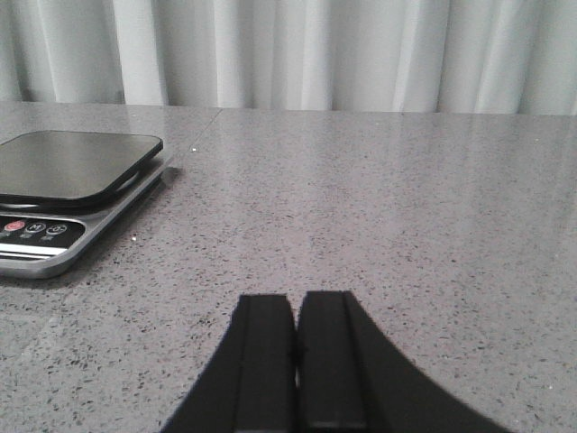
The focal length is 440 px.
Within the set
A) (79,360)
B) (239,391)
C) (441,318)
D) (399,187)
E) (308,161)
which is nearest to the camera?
(239,391)

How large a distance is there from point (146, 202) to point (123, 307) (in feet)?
0.459

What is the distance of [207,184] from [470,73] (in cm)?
46.0

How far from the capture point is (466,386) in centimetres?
20.5

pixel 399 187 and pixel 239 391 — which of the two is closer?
pixel 239 391

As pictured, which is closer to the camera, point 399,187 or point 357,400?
point 357,400

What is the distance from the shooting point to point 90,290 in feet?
0.879

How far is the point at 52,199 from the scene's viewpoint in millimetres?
302

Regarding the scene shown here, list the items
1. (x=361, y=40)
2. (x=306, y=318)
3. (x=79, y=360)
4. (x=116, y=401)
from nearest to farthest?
(x=306, y=318)
(x=116, y=401)
(x=79, y=360)
(x=361, y=40)

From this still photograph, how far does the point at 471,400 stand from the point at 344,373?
0.492 ft

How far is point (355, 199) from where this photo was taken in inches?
15.35

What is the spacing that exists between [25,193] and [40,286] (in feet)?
0.244

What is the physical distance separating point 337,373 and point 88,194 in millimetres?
272

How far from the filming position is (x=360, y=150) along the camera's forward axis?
1.684 feet

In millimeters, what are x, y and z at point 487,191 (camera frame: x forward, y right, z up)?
(407, 183, 13)

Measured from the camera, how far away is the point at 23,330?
0.773 feet

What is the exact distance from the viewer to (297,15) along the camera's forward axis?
65.7cm

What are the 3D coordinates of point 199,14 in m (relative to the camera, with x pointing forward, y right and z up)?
(0.669, -0.129, 0.286)

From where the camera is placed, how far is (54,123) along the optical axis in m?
0.595

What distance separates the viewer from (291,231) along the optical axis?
13.24 inches

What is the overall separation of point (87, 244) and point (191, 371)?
0.390 ft

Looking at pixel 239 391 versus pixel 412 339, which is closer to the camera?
pixel 239 391

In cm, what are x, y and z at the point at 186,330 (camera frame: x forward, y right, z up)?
(23.7, -5.3, -6.6)
